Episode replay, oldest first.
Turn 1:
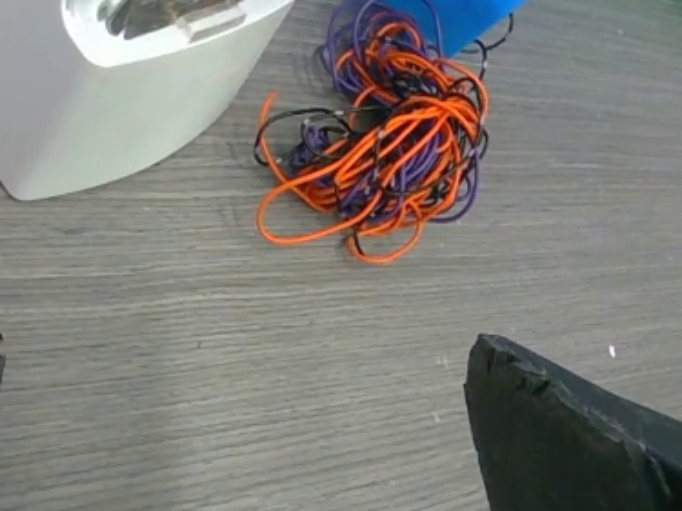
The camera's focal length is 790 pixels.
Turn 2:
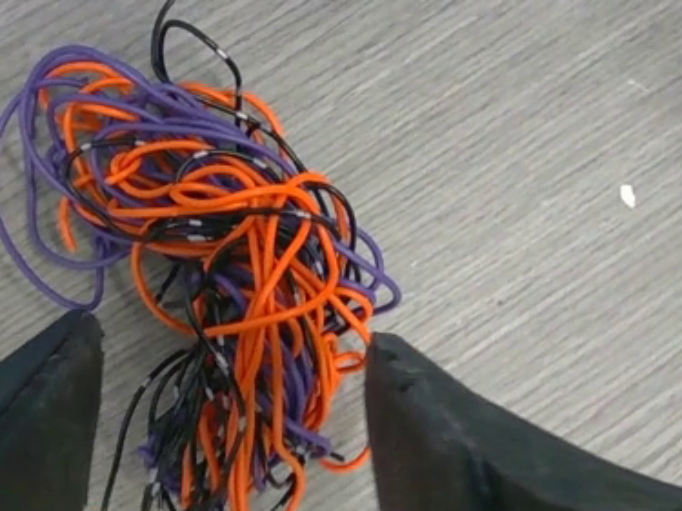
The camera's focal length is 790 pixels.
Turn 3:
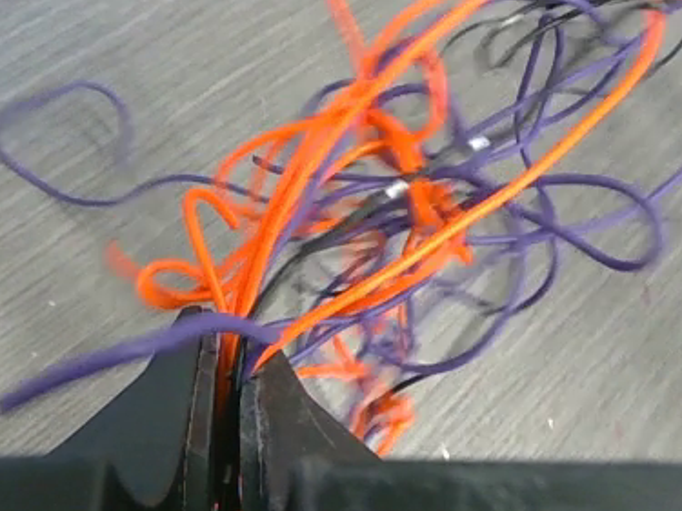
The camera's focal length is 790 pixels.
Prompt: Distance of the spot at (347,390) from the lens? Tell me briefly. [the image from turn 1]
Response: Approximately 10.8 inches.

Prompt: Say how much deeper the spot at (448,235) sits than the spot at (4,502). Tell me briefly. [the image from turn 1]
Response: It's 5.2 inches deeper.

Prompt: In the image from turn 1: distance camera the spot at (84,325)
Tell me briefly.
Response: Close to 8.9 inches.

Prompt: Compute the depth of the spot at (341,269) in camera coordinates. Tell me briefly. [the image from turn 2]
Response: About 6.6 inches.

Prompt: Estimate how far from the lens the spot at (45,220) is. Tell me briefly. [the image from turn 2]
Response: About 7.5 inches.

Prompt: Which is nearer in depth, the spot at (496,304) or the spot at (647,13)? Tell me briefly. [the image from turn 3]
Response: The spot at (496,304) is nearer the lens.

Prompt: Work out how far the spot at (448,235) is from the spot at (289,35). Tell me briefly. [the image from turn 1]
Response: Around 4.1 inches, point to point.

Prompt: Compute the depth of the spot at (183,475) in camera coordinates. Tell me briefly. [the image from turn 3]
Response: 3.1 inches, roughly.

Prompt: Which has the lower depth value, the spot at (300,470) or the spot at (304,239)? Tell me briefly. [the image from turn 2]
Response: The spot at (304,239) sits closer.

